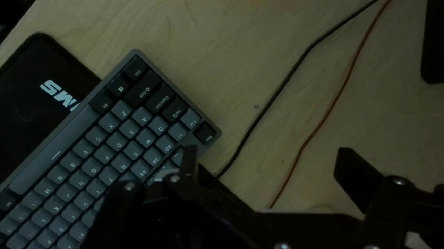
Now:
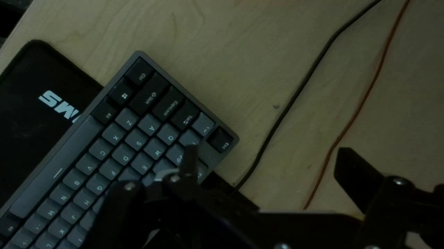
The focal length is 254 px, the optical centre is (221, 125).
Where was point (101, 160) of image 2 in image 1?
[97, 146]
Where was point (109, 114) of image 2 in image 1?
[105, 105]
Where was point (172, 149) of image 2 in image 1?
[161, 139]
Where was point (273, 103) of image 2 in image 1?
[253, 103]
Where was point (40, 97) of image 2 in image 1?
[41, 85]
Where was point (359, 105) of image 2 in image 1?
[329, 109]
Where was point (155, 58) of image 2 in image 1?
[149, 57]
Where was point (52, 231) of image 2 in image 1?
[48, 208]
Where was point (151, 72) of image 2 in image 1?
[145, 69]
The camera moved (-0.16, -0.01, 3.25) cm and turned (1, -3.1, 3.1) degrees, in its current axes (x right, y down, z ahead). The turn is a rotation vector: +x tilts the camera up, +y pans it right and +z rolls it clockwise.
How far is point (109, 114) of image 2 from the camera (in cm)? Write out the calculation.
Same point in image 1: (105, 105)
Lens distortion: small
Without the rotation = (105, 105) rotated by (-1, 3.1, -3.1) degrees = (121, 116)
Parallax in x = 121 - 109 = 12 px
Pixels from centre = 121 - 221 = -100 px
Depth = (focal length * move right - pixels from centre * move ahead) / parallax = (254 * (-0.16) - (-100) * 3.25) / 12 = (-40.64 - (-325)) / 12 = 284.36 / 12 = 23.7 cm
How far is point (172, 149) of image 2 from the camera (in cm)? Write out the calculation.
Same point in image 1: (161, 139)
Lens distortion: small
Without the rotation = (161, 139) rotated by (-1, 3.1, -3.1) degrees = (176, 146)
Parallax in x = 176 - 172 = 4 px, too small to triangulate
Depth by eye ~ 24.2 cm
